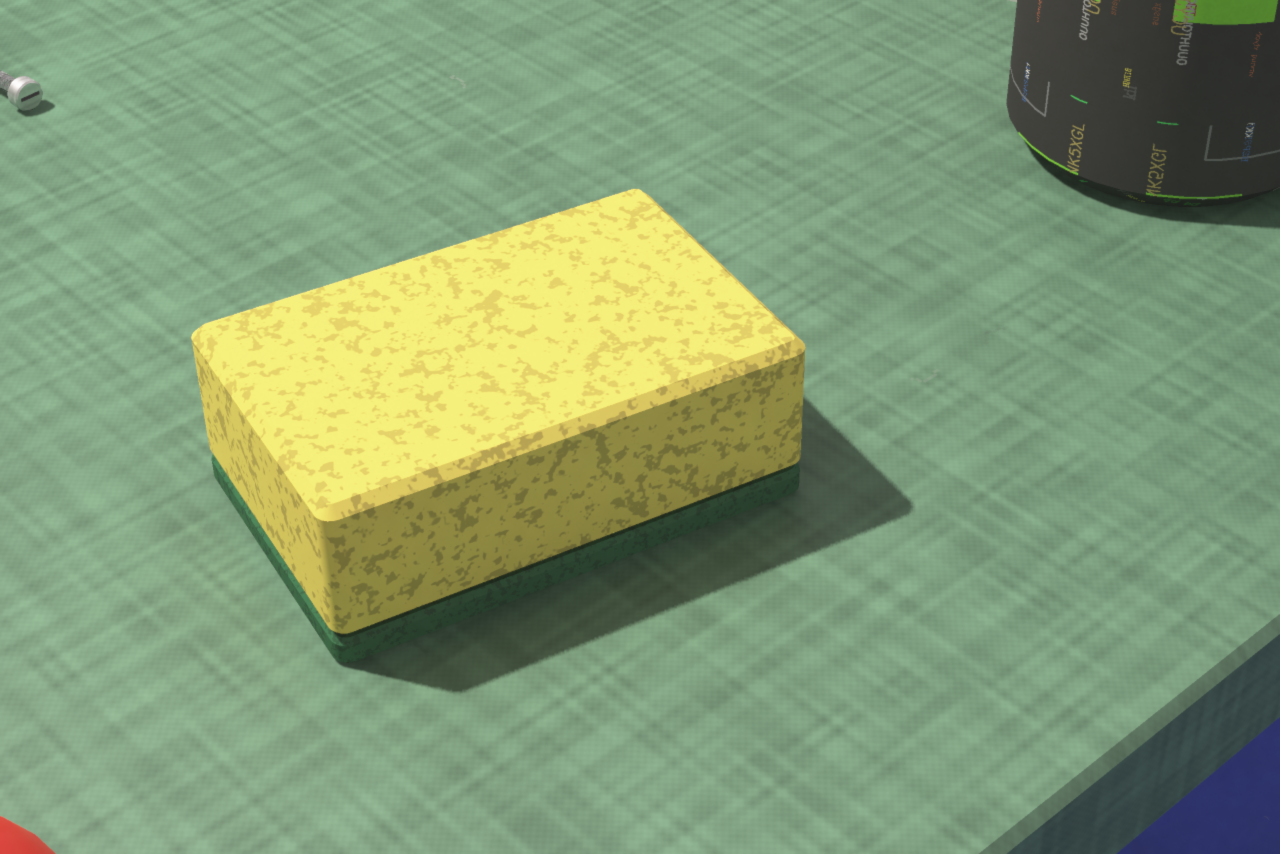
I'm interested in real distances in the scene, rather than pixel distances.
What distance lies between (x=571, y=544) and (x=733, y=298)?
55 mm

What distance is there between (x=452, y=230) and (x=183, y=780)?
0.540 ft

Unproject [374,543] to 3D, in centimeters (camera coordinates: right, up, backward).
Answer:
(-4.4, -1.9, -37.8)

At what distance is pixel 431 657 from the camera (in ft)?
1.292

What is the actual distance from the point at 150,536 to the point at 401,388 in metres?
0.061

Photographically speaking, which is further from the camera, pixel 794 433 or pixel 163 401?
pixel 163 401

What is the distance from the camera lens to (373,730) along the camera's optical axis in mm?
380

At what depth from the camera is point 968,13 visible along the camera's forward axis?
1.877 ft

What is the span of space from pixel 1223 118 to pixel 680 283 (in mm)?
137

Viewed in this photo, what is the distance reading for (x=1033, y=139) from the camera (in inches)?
20.04

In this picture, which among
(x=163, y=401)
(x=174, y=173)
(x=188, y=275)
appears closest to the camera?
(x=163, y=401)

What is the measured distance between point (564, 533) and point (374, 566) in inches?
1.45

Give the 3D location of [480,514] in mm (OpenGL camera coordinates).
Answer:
(-27, -15, -387)

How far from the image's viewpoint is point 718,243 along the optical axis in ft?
1.616

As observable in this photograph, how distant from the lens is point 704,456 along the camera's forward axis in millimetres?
408

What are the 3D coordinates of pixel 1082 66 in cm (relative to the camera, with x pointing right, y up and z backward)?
(9.5, 7.7, -48.6)

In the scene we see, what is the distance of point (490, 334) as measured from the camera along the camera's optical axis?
0.408 m

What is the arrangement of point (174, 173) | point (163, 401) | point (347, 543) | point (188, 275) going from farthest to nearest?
point (174, 173) > point (188, 275) > point (163, 401) > point (347, 543)

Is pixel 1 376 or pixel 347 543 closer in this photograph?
pixel 347 543

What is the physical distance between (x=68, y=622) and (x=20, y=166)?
157 millimetres

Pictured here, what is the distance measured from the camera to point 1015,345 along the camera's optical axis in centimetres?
46.3

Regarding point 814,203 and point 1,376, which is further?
point 814,203

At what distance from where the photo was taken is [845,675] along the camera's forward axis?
38.9 cm
